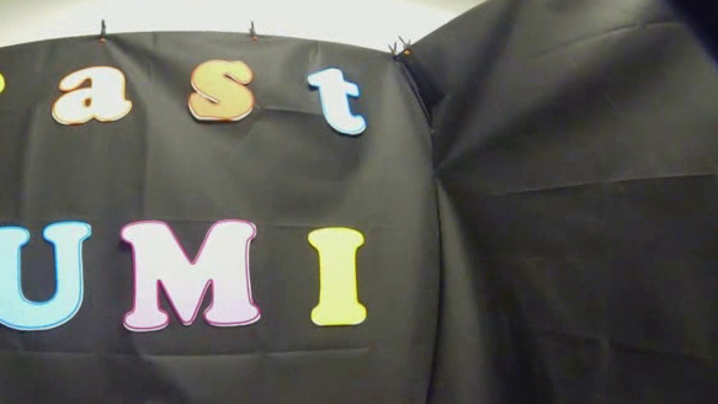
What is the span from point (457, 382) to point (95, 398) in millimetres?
801

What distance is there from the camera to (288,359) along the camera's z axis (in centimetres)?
72.7

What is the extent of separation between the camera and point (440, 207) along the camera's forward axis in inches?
41.10

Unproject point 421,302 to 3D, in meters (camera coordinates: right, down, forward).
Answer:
(0.156, 0.253, 0.914)

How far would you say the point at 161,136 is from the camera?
2.663 feet

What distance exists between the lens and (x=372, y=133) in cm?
106.0

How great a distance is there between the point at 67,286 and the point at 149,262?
0.562ft

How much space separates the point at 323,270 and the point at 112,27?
40.05 inches

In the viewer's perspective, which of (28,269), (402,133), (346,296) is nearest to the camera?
(28,269)

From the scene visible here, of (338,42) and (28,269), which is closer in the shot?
(28,269)

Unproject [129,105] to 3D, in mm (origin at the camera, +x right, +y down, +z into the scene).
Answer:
(-504, -289, 823)

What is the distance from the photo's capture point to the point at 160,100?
2.792 feet

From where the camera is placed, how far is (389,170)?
3.335 ft

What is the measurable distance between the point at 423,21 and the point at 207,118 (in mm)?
905

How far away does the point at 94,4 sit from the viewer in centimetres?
97.2

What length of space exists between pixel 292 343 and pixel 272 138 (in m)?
0.525

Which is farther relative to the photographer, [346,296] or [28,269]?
[346,296]

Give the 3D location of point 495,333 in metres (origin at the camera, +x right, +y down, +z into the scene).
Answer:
(0.351, 0.323, 0.893)

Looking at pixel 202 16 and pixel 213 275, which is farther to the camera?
pixel 202 16

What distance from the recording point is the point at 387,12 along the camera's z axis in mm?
1316

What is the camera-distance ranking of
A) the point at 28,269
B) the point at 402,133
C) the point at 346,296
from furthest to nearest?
the point at 402,133 > the point at 346,296 > the point at 28,269

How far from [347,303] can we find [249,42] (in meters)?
0.834

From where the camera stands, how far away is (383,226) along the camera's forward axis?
0.941m
